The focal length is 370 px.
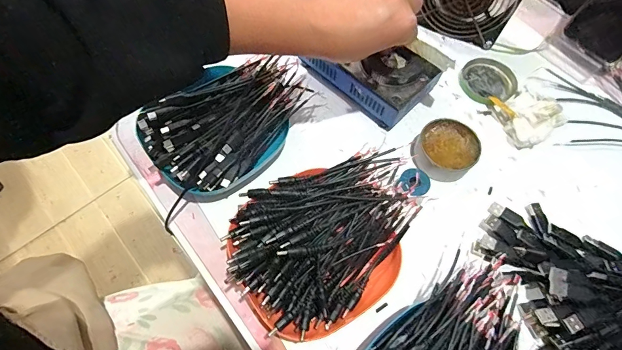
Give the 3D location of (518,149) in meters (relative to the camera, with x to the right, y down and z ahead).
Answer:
(0.233, -0.028, 0.416)

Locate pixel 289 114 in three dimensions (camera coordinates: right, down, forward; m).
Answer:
(-0.023, -0.063, 0.385)

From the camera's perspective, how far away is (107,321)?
40.1 cm

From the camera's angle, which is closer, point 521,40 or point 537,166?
point 537,166

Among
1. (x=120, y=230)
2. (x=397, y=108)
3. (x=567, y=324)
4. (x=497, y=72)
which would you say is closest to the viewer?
(x=567, y=324)

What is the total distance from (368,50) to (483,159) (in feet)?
0.616

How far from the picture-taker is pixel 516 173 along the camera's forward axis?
15.91 inches

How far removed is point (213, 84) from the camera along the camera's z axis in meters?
0.390

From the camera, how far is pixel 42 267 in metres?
0.459

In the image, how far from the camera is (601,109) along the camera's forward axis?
0.439 m

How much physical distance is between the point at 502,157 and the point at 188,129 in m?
0.337

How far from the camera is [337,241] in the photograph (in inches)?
12.96

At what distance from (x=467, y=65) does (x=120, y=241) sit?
2.692 feet

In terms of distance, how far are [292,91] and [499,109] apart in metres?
0.248

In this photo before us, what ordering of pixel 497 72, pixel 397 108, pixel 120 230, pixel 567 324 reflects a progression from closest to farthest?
pixel 567 324 → pixel 397 108 → pixel 497 72 → pixel 120 230

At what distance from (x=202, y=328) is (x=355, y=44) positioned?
13.15 inches

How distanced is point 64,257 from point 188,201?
0.253m

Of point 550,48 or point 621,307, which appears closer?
point 621,307

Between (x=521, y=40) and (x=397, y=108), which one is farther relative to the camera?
(x=521, y=40)

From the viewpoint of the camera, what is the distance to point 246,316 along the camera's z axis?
1.082 ft

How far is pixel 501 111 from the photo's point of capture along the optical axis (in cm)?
43.6

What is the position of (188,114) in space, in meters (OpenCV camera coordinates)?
(-0.122, -0.060, 0.367)

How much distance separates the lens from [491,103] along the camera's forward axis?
44.3cm
